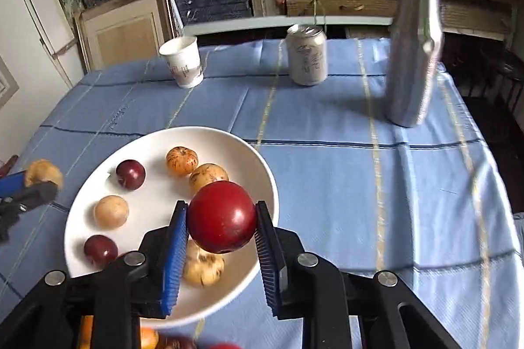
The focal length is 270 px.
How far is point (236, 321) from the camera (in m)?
0.210
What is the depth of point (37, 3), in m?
1.105
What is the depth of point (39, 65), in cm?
122.1
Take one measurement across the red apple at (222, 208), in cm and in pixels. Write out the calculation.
Actual size ~ 3.4 cm
Edges: (222, 180), (222, 253)
Size in the image = 253 - 180 = 73 px
